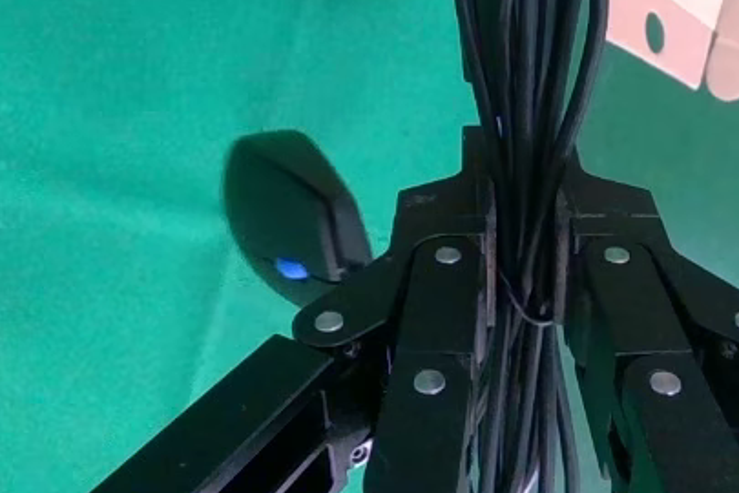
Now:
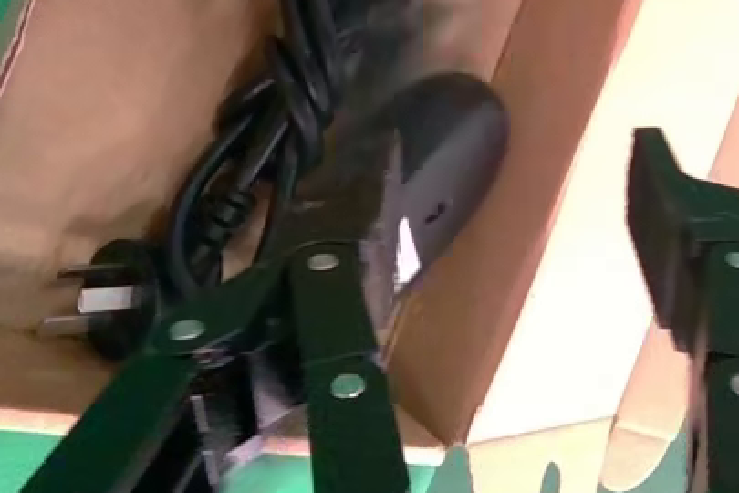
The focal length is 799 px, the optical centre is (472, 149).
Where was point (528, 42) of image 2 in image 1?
out of view
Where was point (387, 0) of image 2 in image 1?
out of view
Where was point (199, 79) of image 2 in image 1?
out of view
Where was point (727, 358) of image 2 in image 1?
on the gripper
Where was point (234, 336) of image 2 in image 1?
on the gripper
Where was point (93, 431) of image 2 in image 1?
on the gripper
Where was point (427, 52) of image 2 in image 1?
out of view
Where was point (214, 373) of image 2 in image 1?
on the gripper
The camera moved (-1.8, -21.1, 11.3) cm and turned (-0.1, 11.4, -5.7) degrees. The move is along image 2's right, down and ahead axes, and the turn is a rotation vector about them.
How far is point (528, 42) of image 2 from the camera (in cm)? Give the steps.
Same point in image 1: out of view, so can't triangulate
Depth ~ 31.6 cm
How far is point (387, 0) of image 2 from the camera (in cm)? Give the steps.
Same point in image 1: out of view, so can't triangulate
Depth ~ 28.3 cm
